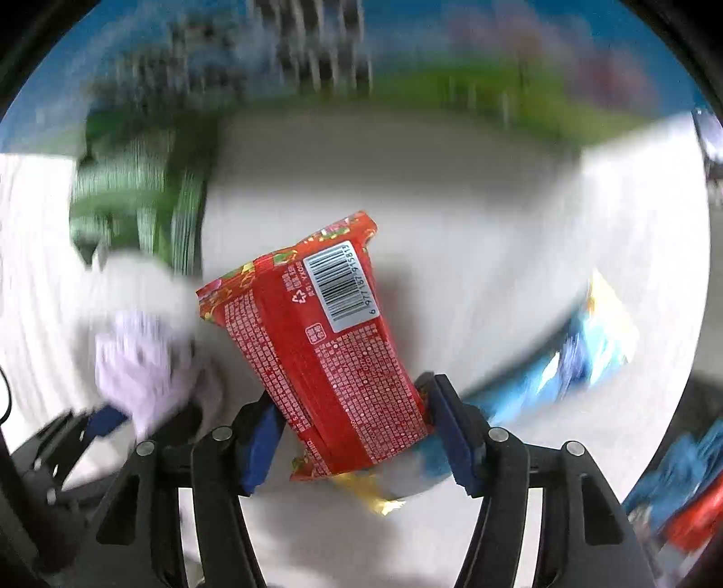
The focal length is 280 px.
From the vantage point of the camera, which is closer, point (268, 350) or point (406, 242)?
point (268, 350)

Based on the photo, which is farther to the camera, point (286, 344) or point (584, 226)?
point (584, 226)

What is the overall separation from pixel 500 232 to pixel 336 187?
0.274 ft

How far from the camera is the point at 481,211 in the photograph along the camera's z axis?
0.12m

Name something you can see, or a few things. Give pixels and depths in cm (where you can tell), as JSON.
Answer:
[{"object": "red snack packet", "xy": [326, 348], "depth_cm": 9.6}, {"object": "sock", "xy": [145, 358]}]

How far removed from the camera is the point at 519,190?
0.382 feet

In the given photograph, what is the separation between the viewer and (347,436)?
0.10 metres

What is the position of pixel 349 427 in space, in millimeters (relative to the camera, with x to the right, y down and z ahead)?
(-4, 48, 104)

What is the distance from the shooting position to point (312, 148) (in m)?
0.12

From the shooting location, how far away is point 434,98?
0.355 ft

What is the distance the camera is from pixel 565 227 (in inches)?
4.61

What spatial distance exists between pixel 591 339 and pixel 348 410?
0.15m

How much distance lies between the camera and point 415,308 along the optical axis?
133mm

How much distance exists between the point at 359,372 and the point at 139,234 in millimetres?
149

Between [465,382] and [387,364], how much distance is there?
0.205ft

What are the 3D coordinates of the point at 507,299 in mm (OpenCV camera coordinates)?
(76, -4, 128)

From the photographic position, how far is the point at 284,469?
157 millimetres

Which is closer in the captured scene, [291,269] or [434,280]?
[291,269]
